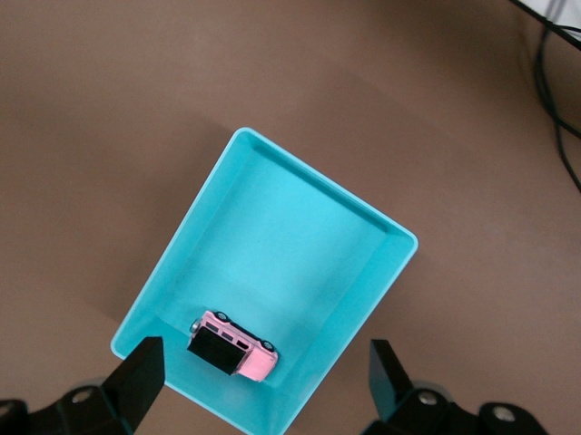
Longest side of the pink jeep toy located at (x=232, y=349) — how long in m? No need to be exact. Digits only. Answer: 0.13
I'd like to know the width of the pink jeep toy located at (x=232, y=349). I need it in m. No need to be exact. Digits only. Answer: 0.06
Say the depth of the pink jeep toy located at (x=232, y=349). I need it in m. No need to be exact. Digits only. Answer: 0.47
